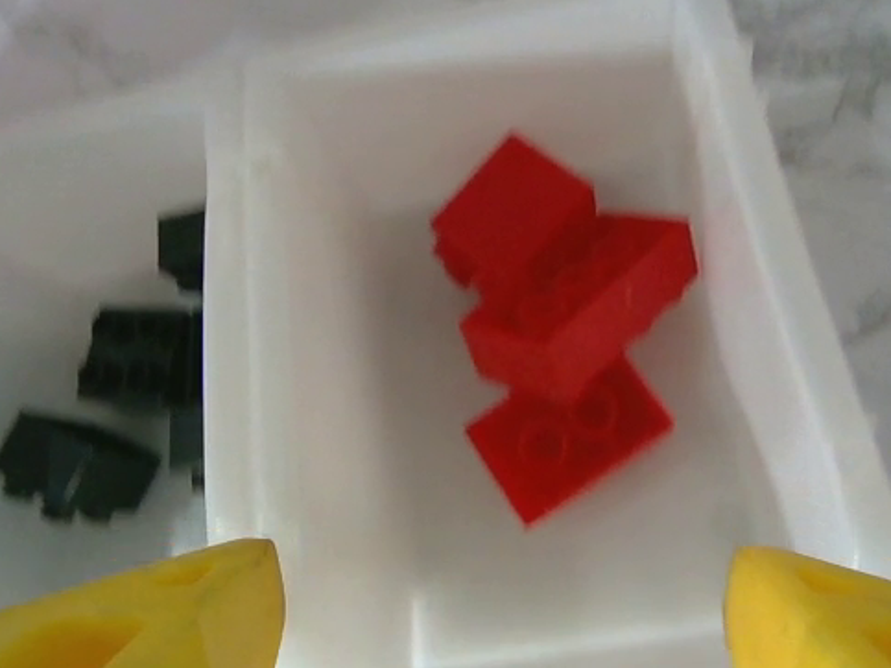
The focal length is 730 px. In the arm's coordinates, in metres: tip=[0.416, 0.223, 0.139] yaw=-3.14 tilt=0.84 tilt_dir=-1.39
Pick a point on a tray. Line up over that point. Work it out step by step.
Tray: pixel (777, 222)
Going straight down, the gripper lands at: (588, 593)
Gap right in the picture ~ 0.048 m
Gap up in the picture ~ 0.071 m
Picture right, in the arm's axes = (cos(yaw), sin(yaw)) = (cos(-3.14), sin(-3.14)) = (-1.000, -0.002)
Picture up, in the arm's axes = (-sin(yaw), cos(yaw)) = (0.002, -1.000)
Move = gap right * picture right + gap up * picture up = 0.048 * (-1.000, -0.002) + 0.071 * (0.002, -1.000) = (-0.048, -0.071) m
Target = tip + move = (0.416, 0.223) + (-0.048, -0.071) = (0.368, 0.152) m
Distance to move = sqrt((-0.048)**2 + (-0.071)**2) = 0.086 m
Lined up to begin with (within 0.02 m)? 0.086 >= 0.02, so no
